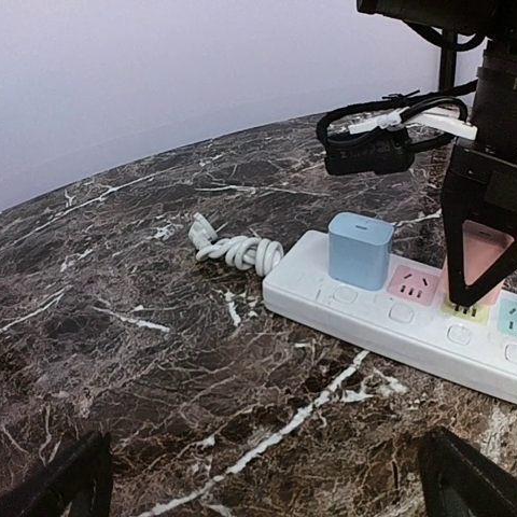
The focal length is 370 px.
Going to the pale blue plug after the white power strip, would the gripper head left or right? Answer in JSON.
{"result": "left"}

Which way, left or right, should the robot turn its wrist to bring the pale blue plug to the middle of the picture? Answer in JSON.
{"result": "right"}

